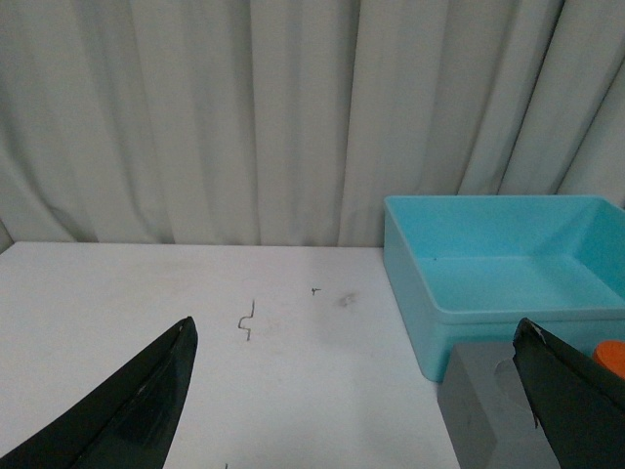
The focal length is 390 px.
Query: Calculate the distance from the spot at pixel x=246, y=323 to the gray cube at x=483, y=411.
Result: 28.1 cm
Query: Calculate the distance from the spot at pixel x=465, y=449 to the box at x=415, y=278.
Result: 16.1 cm
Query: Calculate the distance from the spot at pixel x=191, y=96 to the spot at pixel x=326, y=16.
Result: 18.3 cm
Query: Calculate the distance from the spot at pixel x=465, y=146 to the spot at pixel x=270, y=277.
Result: 32.5 cm
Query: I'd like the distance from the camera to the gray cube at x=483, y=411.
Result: 28.4 cm
